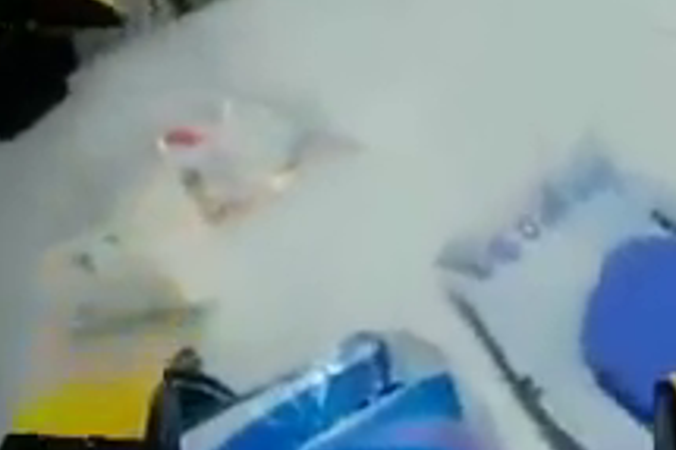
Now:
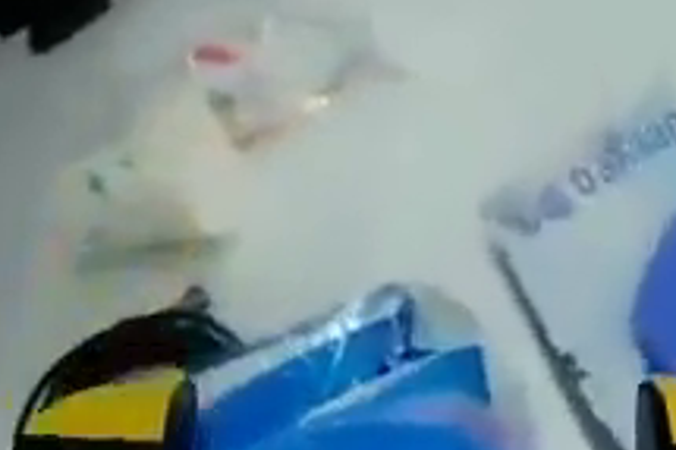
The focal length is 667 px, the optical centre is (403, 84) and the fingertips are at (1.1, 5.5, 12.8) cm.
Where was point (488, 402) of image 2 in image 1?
[462, 420]
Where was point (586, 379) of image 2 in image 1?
[544, 396]
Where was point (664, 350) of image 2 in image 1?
[612, 366]
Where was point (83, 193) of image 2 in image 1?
[69, 271]
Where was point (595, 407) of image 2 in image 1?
[557, 420]
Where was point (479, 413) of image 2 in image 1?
[455, 430]
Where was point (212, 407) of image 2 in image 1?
out of view
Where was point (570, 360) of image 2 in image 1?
[529, 382]
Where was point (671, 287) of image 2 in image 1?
[614, 312]
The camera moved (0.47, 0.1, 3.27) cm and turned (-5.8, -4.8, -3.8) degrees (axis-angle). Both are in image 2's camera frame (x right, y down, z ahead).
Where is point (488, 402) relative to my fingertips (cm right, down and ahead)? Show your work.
Same point in image 1: (462, 420)
Lens distortion: too large to triangulate
Depth ≈ 17.5 cm
Right of the camera ≈ 2.5 cm
Down from the camera ≈ 9.1 cm
Offset = (right, down, depth) − fingertips = (2.5, 9.1, 17.5) − (1.1, 5.5, 12.8) = (1.4, 3.6, 4.7) cm
Is that point where the fingertips would close? no
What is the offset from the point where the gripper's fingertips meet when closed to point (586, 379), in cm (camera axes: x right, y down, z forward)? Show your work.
Same point in image 1: (544, 396)
Lens distortion: too large to triangulate
Depth ≈ 18.8 cm
Right of the camera ≈ 5.7 cm
Down from the camera ≈ 9.2 cm
Offset = (right, down, depth) − fingertips = (5.7, 9.2, 18.8) − (1.1, 5.5, 12.8) = (4.6, 3.7, 6.0) cm
Is that point where the fingertips would close? no
